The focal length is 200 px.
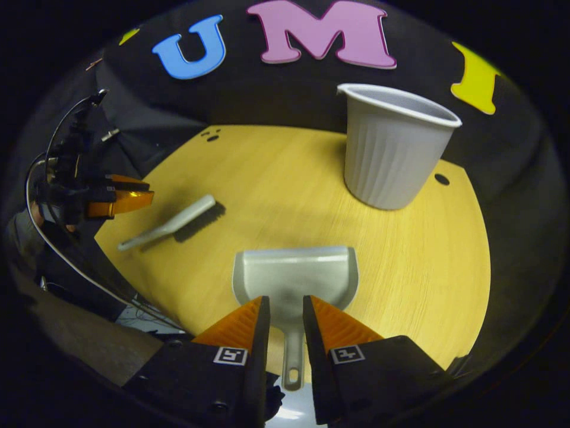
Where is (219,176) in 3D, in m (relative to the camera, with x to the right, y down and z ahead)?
(-0.192, -0.126, 0.525)

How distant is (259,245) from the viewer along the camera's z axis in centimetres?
36.3

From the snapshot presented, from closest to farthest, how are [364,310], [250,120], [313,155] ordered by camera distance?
[364,310], [313,155], [250,120]

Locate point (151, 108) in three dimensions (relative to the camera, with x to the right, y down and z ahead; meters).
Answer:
(-0.697, -0.634, 0.655)

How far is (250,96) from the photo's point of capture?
22.23 inches

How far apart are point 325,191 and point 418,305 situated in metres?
0.343

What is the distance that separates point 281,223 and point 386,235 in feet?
0.709

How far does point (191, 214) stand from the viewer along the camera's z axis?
347 millimetres

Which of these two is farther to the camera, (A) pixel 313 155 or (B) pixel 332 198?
(A) pixel 313 155

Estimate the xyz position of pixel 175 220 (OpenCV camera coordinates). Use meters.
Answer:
(-0.218, 0.013, 0.334)

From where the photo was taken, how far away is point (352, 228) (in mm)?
360

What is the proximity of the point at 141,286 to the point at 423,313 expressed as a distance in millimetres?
581

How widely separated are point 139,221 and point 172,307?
1.084 ft

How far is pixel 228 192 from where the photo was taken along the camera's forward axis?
0.473 meters

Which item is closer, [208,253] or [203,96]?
[208,253]

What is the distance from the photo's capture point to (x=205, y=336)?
0.082 m

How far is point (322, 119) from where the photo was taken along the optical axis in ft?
1.877

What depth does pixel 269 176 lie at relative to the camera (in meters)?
0.494

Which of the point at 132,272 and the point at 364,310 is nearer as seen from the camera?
the point at 364,310

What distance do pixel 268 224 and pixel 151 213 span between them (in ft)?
1.223

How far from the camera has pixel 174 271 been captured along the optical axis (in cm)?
33.8

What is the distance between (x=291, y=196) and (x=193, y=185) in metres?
0.303

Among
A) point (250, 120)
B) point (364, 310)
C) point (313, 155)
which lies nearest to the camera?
point (364, 310)
